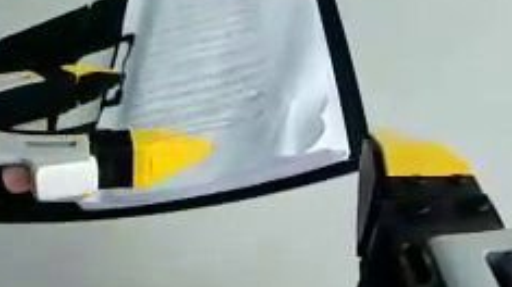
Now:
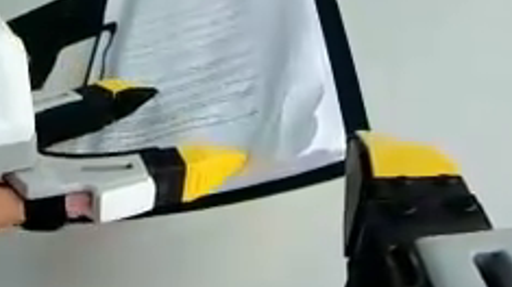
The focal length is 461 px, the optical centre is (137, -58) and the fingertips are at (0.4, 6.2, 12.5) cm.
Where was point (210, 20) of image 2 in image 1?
[223, 33]
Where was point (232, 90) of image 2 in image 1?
[243, 96]
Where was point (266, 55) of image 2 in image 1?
[276, 65]
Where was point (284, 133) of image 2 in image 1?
[290, 135]
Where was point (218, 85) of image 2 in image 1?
[231, 92]
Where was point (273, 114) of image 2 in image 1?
[280, 117]
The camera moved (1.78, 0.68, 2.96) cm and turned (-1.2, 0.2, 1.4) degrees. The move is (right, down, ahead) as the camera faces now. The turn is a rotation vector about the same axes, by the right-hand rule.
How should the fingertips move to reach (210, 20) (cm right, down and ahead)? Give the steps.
Match in image 1: (223, 33)
Lens distortion: too large to triangulate
Depth by eye ≈ 37.7 cm
Right of the camera ≈ 6.1 cm
Down from the camera ≈ 6.5 cm
Offset = (right, down, depth) − fingertips = (6.1, 6.5, 37.7) − (0.4, 6.2, 12.5) = (5.7, 0.3, 25.2) cm
Between the fingers? no
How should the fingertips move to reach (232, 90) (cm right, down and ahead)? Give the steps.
Match in image 1: (243, 96)
Lens distortion: too large to triangulate
Depth by eye ≈ 30.0 cm
Right of the camera ≈ 6.5 cm
Down from the camera ≈ 10.1 cm
Offset = (right, down, depth) − fingertips = (6.5, 10.1, 30.0) − (0.4, 6.2, 12.5) = (6.1, 3.9, 17.5) cm
Between the fingers? no
